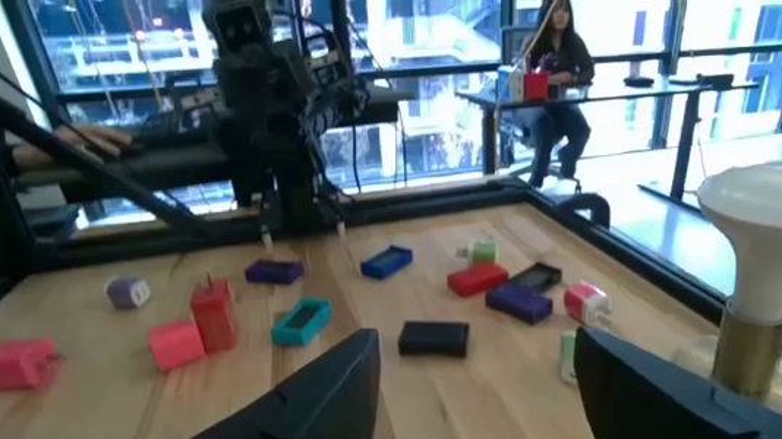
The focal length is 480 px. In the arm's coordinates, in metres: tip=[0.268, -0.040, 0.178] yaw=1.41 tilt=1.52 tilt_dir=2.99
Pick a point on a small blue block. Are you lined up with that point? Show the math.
Small blue block: pixel (306, 319)
Where the gripper would land, going straight down: below the picture
Error right in the picture: about -0.160 m
Error up in the picture: about 0.316 m
Picture right, in the arm's axes = (cos(yaw), sin(yaw)) = (cos(1.41), sin(1.41)) = (0.160, 0.987)
Picture up, in the arm's axes = (-sin(yaw), cos(yaw)) = (-0.987, 0.160)
Move = error right * picture right + error up * picture up = -0.160 * (0.160, 0.987) + 0.316 * (-0.987, 0.160) = (-0.337, -0.107) m
New position = tip + move = (0.268, -0.040) + (-0.337, -0.107) = (-0.069, -0.147) m
Distance to move = sqrt((-0.337)^2 + (-0.107)^2) = 0.354 m
Lined up (within 0.02 m)? 0.354 >= 0.02, so no
